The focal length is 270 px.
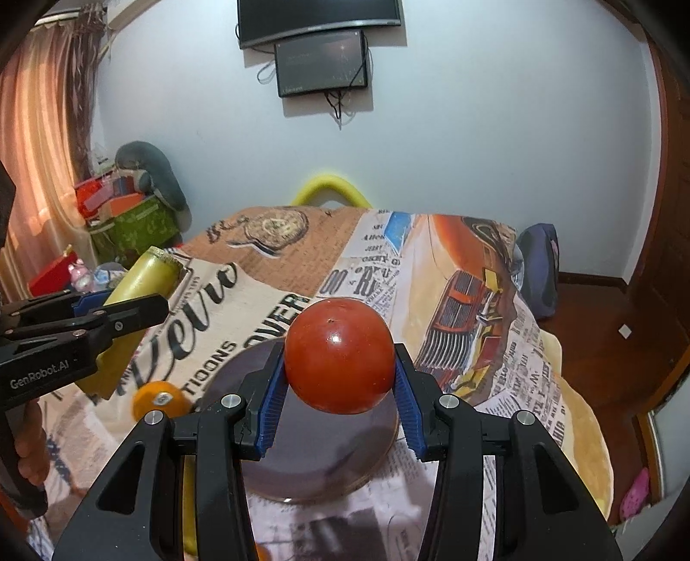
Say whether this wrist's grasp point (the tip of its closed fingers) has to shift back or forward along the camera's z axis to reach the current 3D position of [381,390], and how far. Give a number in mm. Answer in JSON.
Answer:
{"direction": "back", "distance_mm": 33}

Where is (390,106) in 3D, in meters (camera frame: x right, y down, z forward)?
(0.230, -0.778, 0.952)

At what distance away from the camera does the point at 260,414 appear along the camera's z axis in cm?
7.3

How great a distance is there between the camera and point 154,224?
1.256 metres

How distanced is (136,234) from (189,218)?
391 mm

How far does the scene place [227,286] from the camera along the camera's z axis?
395 mm

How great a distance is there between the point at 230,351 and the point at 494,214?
4.287 feet

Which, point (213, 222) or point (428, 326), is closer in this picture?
point (428, 326)

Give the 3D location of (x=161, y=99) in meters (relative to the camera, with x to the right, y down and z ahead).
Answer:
(-1.026, -1.087, 1.005)

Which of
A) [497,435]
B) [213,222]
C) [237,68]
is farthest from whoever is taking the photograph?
[213,222]

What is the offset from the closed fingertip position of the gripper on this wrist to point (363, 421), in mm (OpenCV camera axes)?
(24, 90, 98)

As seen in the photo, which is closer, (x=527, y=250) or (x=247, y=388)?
(x=247, y=388)

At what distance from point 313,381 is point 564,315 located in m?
1.575

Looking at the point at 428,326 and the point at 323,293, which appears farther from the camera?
the point at 323,293

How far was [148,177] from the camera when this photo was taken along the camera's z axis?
1139 millimetres

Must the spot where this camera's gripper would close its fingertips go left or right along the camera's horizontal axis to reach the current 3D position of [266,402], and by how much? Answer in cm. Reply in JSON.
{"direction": "left", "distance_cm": 2.4}

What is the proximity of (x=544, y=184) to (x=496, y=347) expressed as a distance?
123.6 centimetres

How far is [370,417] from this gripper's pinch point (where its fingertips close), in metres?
0.136

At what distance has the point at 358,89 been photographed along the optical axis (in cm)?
91.1

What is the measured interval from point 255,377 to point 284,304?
299 mm

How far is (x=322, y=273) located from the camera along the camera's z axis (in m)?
0.439

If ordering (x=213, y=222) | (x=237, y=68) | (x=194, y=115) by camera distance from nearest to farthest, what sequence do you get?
(x=237, y=68), (x=194, y=115), (x=213, y=222)

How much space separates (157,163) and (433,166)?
145.2cm

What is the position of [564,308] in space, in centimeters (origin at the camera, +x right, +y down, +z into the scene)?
(128.1, 12.5, 108.7)

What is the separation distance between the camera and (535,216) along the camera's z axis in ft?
3.509

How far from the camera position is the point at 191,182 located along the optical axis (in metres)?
1.305

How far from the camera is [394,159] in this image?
1091mm
